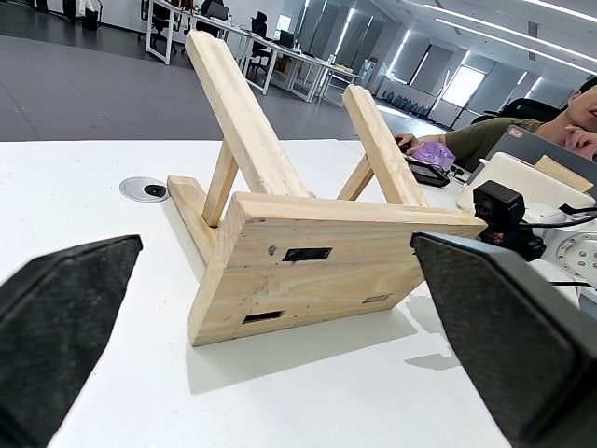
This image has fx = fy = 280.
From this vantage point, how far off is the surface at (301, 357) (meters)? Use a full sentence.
The range from the camera to the surface at (301, 357) is 0.250 meters.
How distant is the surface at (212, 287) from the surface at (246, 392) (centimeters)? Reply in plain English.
Straight-line distance, the surface at (246, 392) to the surface at (212, 287): 8.6 centimeters.
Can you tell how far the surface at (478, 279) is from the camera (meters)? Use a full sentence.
Seen from the camera, the surface at (478, 279) lies at a depth of 0.065 meters.
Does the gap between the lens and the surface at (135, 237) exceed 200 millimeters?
no
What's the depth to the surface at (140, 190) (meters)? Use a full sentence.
The surface at (140, 190) has a depth from the camera of 0.359 meters.
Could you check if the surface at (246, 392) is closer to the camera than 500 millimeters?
yes
